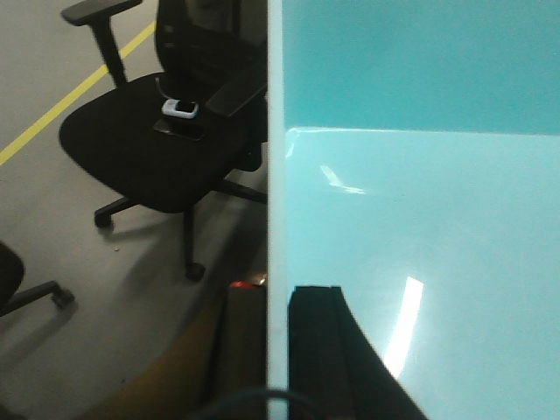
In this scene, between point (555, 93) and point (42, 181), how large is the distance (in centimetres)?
172.8

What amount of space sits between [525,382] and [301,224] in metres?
0.123

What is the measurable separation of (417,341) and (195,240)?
4.343 feet

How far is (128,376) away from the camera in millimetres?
1207

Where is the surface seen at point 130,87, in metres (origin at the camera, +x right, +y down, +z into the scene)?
(-0.413, -0.310, 1.288)

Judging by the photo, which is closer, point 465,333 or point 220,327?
point 220,327

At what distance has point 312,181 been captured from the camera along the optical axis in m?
0.235

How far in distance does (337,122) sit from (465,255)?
0.095 metres

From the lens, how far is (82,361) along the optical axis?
1214 millimetres

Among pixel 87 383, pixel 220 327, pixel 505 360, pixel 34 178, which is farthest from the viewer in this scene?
pixel 34 178

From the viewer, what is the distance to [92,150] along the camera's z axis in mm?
1115

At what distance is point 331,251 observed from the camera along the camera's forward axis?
225 millimetres

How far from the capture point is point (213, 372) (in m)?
0.080

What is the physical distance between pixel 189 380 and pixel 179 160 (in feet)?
3.441

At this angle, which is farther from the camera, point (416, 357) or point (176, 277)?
point (176, 277)

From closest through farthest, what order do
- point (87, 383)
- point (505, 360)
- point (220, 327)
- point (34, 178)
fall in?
point (220, 327), point (505, 360), point (87, 383), point (34, 178)

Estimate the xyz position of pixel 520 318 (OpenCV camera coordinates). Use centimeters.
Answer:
(11.5, 5.8, 20.1)

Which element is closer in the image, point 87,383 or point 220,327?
point 220,327

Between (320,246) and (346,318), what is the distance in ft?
0.427

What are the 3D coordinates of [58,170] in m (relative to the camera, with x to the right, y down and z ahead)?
(-0.814, -0.086, 1.672)

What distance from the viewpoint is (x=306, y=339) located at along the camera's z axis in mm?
88

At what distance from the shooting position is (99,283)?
1.375 meters

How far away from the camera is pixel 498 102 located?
0.734 ft
